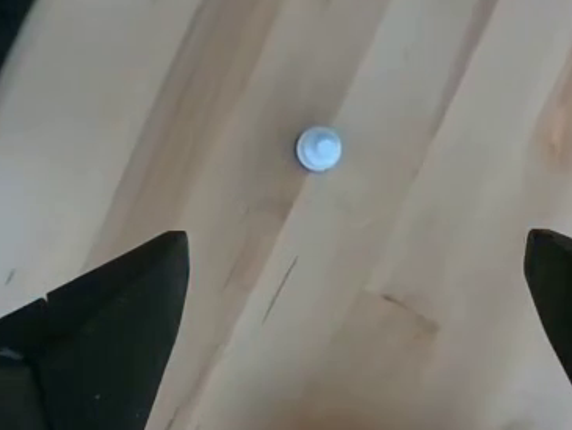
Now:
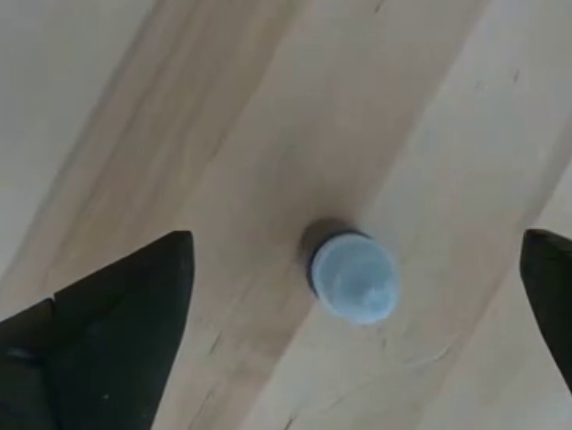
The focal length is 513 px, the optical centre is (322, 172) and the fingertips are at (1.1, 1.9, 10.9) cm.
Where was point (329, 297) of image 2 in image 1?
[306, 160]
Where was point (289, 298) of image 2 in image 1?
[289, 182]
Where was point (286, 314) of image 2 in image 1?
[287, 191]
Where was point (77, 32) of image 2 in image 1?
[153, 33]
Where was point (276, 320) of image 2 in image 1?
[282, 195]
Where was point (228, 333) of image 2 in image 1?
[252, 206]
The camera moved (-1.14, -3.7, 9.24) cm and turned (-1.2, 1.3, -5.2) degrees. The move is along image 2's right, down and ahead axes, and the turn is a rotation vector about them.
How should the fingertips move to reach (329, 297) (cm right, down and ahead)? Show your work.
Match in image 1: (306, 160)
Lens distortion: small
Corrected for the turn = (306, 160) rotated by (1.2, -1.3, 5.2) degrees = (296, 147)
Disparity in y = 147 - 297 = -150 px
Pixels from centre = 147 - 172 = -25 px
Depth = (focal length × move down - pixels from centre × move ahead) / disparity = (513 × (-3.7) - (-25) × 9.24) / (-150) = (-1898.1 - (-231)) / (-150) = -1667.1 / (-150) = 11.1 cm
Right of the camera = (x - centre x) × depth / focal length = (329 - 322) × 11.1 / 513 = 0.2 cm
Down from the camera = (y - centre y) × depth / focal length = (297 - 172) × 11.1 / 513 = 2.7 cm
From the fingertips = (right, down, depth) - fingertips = (0.2, 2.7, 11.1) - (1.1, 1.9, 10.9) = (-0.9, 0.8, 0.2) cm
If I closed now, would that point be between the fingertips? yes
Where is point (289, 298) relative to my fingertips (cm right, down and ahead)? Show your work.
Match in image 1: (289, 182)
Lens distortion: small
Corrected for the turn = (289, 182) rotated by (1.2, -1.3, 5.2) degrees = (277, 168)
Disparity in y = 168 - 298 = -130 px
Pixels from centre = 168 - 172 = -4 px
Depth = (focal length × move down - pixels from centre × move ahead) / disparity = (513 × (-3.7) - (-4) × 9.24) / (-130) = (-1898.1 - (-36.96)) / (-130) = -1861.14 / (-130) = 14.3 cm
Right of the camera = (x - centre x) × depth / focal length = (289 - 322) × 14.3 / 513 = -0.9 cm
Down from the camera = (y - centre y) × depth / focal length = (298 - 172) × 14.3 / 513 = 3.5 cm
From the fingertips = (right, down, depth) - fingertips = (-0.9, 3.5, 14.3) - (1.1, 1.9, 10.9) = (-2.0, 1.6, 3.4) cm
If I closed now, would that point be between the fingertips? no
